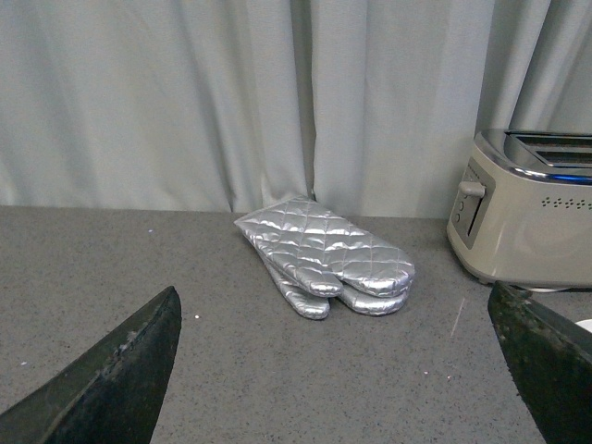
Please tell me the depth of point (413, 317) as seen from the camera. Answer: 0.479 m.
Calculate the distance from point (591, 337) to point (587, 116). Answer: 0.672 m.
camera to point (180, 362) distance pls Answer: 0.411 m.
